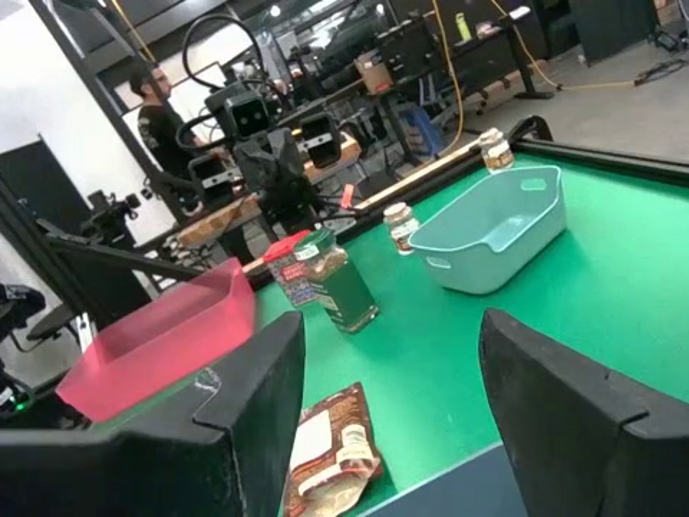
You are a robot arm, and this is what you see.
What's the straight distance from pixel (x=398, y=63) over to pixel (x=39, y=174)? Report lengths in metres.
About 3.14 m.
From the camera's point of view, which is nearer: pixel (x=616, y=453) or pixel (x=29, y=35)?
Pixel (x=616, y=453).
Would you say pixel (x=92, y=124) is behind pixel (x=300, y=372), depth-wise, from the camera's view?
Yes.
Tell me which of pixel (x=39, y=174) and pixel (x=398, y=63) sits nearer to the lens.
Pixel (x=39, y=174).
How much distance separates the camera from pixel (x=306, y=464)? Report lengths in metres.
About 0.33 m.
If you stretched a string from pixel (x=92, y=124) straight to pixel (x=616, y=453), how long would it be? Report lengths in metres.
About 4.30 m.
